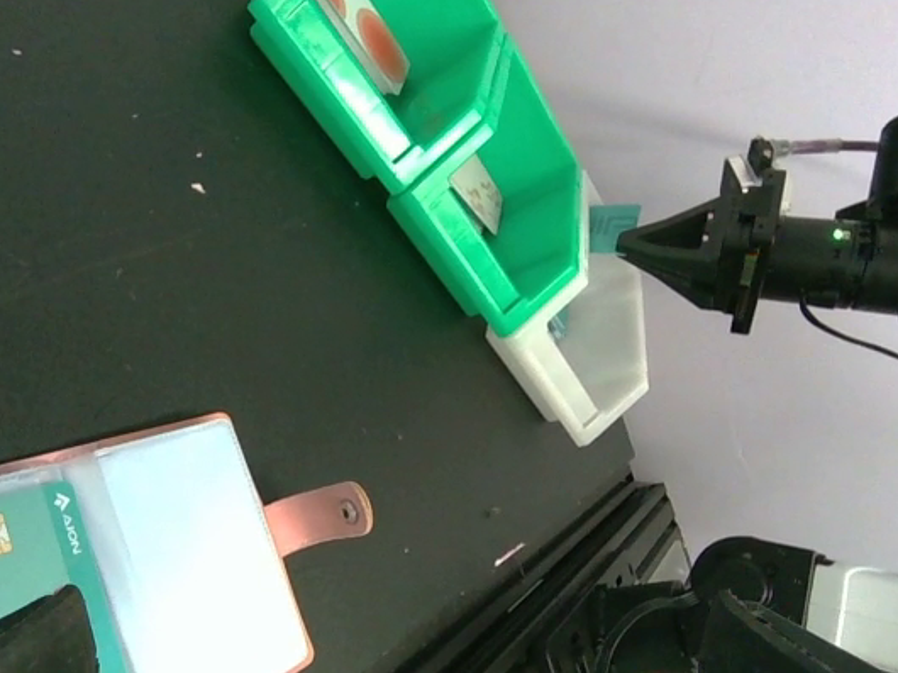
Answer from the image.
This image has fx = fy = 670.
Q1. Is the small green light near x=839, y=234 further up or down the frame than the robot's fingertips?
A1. up

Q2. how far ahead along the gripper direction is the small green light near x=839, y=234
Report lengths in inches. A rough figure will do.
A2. 14

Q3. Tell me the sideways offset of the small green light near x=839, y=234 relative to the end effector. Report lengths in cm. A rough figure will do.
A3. right: 27

